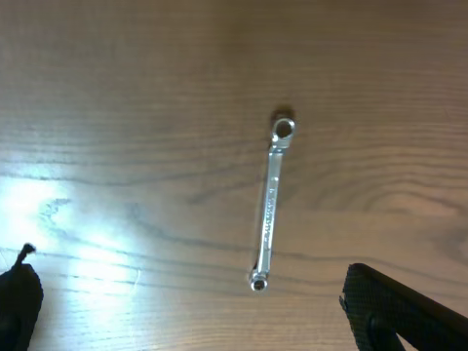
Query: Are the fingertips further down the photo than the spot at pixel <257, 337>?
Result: nope
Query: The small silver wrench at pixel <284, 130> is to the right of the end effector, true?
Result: yep
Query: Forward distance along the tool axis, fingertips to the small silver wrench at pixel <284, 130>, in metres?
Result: approx. 0.172 metres
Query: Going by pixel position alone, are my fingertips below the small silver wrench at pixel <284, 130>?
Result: yep
